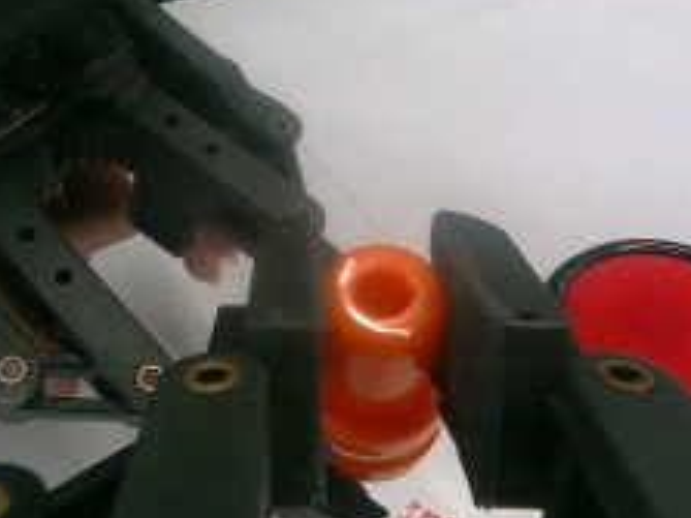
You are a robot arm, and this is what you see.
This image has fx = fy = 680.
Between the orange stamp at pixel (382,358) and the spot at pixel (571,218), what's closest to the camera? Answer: The orange stamp at pixel (382,358).
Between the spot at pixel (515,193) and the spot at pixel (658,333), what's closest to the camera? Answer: The spot at pixel (658,333).
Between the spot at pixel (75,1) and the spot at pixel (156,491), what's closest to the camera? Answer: The spot at pixel (156,491).
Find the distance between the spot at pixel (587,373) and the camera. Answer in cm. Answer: Around 7.1 centimeters.
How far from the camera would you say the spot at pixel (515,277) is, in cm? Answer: Around 8.0 centimeters.
